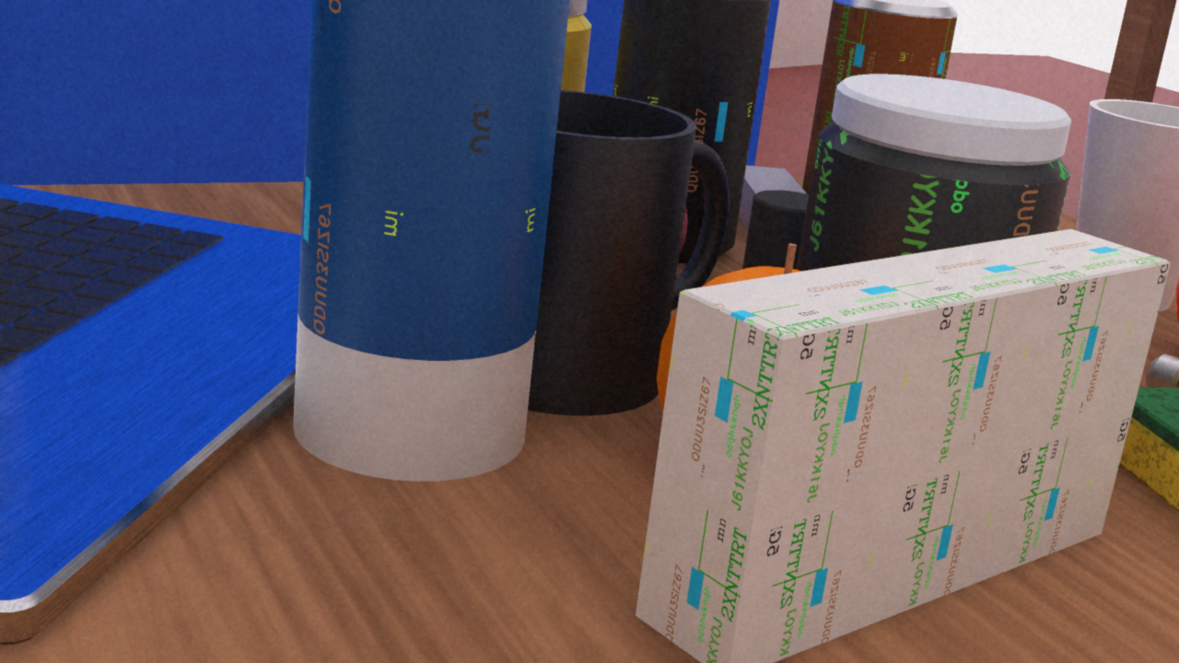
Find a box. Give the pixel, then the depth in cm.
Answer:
[887,435], 37.0 cm

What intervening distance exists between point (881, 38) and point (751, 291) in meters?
0.430

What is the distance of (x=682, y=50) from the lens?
0.657 meters

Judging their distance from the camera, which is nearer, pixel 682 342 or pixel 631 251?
pixel 682 342

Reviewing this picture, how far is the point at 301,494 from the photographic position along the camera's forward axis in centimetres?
43.2

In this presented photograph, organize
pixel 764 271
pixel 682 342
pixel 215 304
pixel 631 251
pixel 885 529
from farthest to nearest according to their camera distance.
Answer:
pixel 215 304 > pixel 631 251 > pixel 764 271 > pixel 885 529 > pixel 682 342

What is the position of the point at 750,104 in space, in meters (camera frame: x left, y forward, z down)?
(-0.075, 0.683, -0.106)

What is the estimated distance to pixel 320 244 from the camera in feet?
1.429

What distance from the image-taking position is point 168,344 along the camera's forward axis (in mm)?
499

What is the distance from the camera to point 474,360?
441mm

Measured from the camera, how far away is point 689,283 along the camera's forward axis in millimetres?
569

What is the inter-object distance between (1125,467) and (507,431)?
22.3 cm

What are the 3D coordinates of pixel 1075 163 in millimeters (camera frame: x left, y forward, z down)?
(-1429, 4293, -494)

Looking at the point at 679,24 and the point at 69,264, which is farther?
the point at 679,24

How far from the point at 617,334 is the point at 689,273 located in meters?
0.076

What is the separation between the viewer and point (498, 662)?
0.360 meters

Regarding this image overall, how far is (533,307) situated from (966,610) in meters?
0.158

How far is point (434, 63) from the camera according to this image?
40.5 cm
